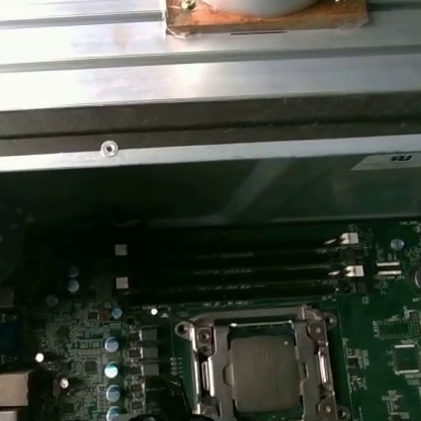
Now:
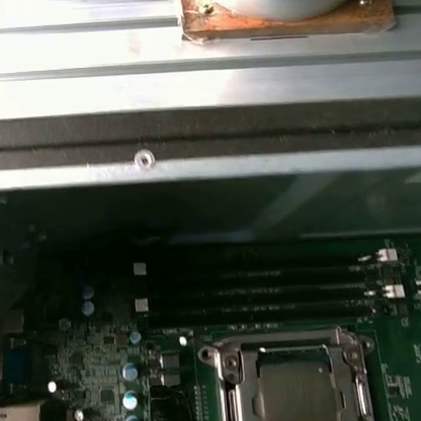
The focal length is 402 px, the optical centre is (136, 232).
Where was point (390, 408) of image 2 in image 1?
[349, 377]
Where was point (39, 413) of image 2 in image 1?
[28, 380]
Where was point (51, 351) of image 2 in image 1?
[39, 326]
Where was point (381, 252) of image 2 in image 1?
[344, 236]
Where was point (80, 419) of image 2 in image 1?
[65, 386]
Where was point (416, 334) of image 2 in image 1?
[375, 311]
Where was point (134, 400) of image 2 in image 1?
[115, 369]
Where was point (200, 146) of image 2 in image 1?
[157, 136]
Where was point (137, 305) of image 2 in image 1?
[118, 283]
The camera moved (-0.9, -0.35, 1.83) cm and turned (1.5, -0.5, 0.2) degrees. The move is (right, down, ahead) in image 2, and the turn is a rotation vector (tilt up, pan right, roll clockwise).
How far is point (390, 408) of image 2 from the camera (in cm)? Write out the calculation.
In image 1: (349, 377)
Lens distortion: small
Corrected for the turn = (349, 377) rotated by (-1.5, 0.5, -0.2) degrees = (356, 389)
Shift in x = 356 - 390 = -34 px
Pixels from centre = 356 - 136 = 220 px
Depth = (focal length * move right - pixels from centre * move ahead) / shift = (402 * (-0.9) - 220 * 1.83) / (-34) = (-361.8 - 402.6) / (-34) = -764.4 / (-34) = 22.5 cm
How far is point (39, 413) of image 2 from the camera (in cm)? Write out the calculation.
In image 1: (28, 380)
Lens distortion: small
Corrected for the turn = (28, 380) rotated by (-1.5, 0.5, -0.2) degrees = (31, 392)
Shift in y = 392 - 413 = -21 px
Pixels from centre = 392 - 232 = 160 px
Depth = (focal length * move down - pixels from centre * move ahead) / shift = (402 * (-0.35) - 160 * 1.83) / (-21) = (-140.7 - 292.8) / (-21) = -433.5 / (-21) = 20.6 cm
